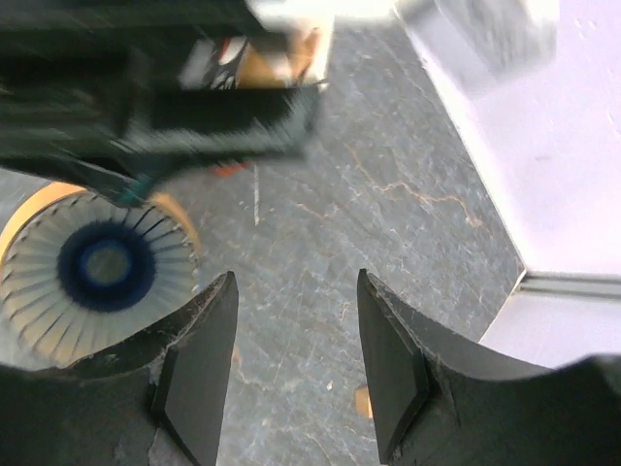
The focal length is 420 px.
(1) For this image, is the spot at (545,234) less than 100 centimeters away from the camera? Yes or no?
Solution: Yes.
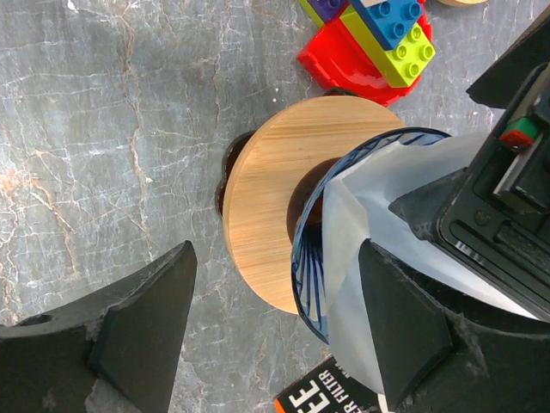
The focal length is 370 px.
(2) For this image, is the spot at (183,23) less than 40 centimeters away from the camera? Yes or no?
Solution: Yes.
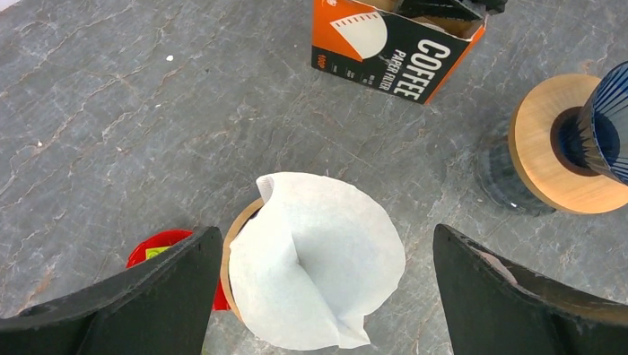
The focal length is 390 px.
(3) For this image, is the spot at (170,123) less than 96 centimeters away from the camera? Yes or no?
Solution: Yes.
